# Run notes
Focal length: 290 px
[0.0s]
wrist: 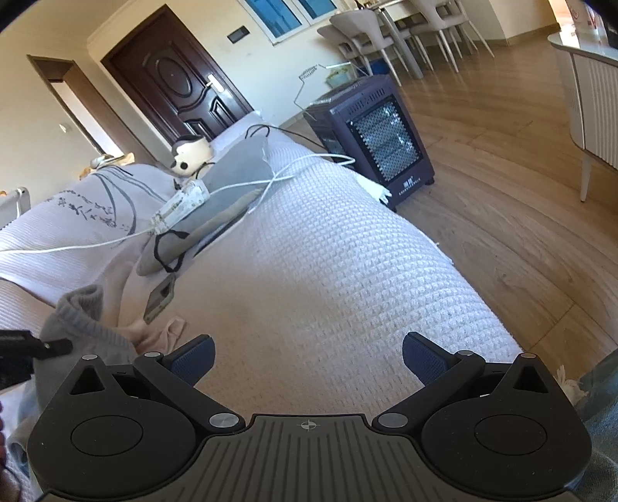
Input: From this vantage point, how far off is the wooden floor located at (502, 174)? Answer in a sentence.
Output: By my estimate, the wooden floor located at (502, 174) is 754 mm from the camera.
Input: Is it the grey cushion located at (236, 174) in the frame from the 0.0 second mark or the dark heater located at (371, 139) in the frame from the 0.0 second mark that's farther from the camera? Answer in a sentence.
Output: Of the grey cushion located at (236, 174) in the frame from the 0.0 second mark and the dark heater located at (371, 139) in the frame from the 0.0 second mark, the more distant from the viewpoint is the dark heater.
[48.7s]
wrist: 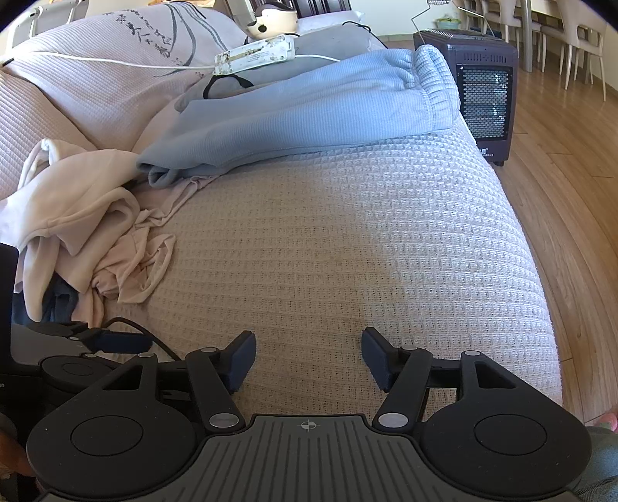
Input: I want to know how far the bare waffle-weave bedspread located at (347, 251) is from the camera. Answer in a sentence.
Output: Seen from the camera, the bare waffle-weave bedspread located at (347, 251) lies at a depth of 195 mm.
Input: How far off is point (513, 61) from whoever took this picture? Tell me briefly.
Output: The depth of point (513, 61) is 475 mm.
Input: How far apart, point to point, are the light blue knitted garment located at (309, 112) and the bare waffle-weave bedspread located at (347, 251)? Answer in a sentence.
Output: The light blue knitted garment located at (309, 112) and the bare waffle-weave bedspread located at (347, 251) sit about 127 mm from each other.
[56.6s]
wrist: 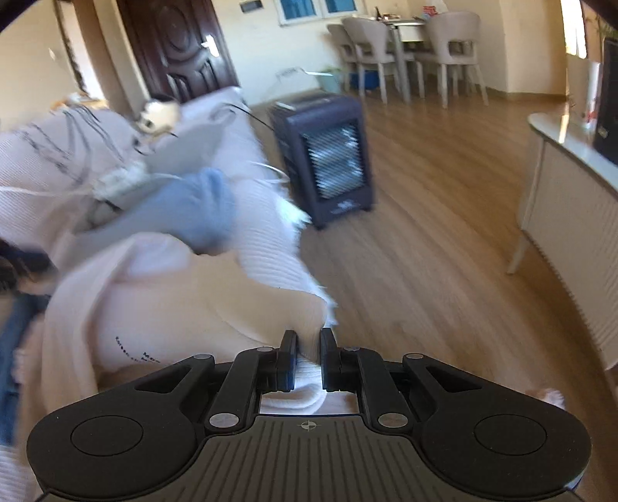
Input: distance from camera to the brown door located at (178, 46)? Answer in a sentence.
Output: In this image, the depth of the brown door located at (178, 46) is roughly 2323 mm.
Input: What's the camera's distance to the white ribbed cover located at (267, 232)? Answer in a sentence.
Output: Measured from the camera, the white ribbed cover located at (267, 232) is 398 mm away.
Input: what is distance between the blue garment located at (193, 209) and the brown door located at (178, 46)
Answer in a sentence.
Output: Taking depth into account, the blue garment located at (193, 209) and the brown door located at (178, 46) are 3458 mm apart.
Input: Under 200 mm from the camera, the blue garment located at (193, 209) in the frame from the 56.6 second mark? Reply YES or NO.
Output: NO
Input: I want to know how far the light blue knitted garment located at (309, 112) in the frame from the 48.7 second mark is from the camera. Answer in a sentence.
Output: The distance between the lens and the light blue knitted garment located at (309, 112) in the frame from the 48.7 second mark is 221 mm.
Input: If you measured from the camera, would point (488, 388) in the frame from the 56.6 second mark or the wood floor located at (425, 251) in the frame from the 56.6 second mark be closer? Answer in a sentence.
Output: The nearer to the camera, of point (488, 388) in the frame from the 56.6 second mark and the wood floor located at (425, 251) in the frame from the 56.6 second mark, is point (488, 388) in the frame from the 56.6 second mark.
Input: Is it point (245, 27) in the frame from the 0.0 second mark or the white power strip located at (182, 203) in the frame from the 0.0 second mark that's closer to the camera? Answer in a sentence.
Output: Looking at point (245, 27) in the frame from the 0.0 second mark and the white power strip located at (182, 203) in the frame from the 0.0 second mark, what sits nearer the lens is the white power strip located at (182, 203) in the frame from the 0.0 second mark.
